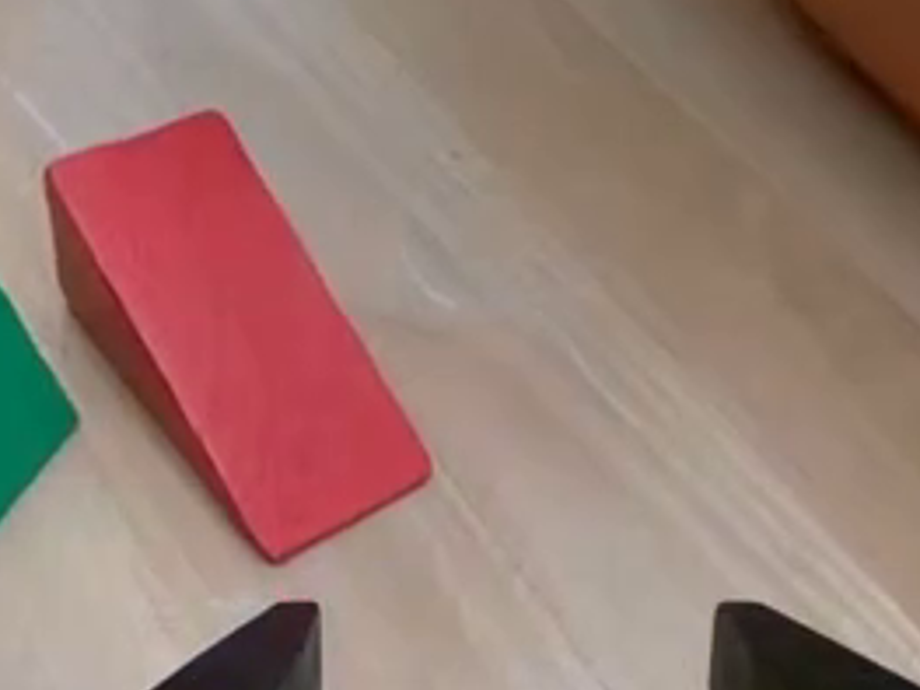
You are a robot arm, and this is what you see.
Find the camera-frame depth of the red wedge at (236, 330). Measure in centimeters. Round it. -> About 16 cm.
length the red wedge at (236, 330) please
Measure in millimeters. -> About 65 mm.
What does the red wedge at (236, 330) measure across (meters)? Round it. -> About 0.03 m.
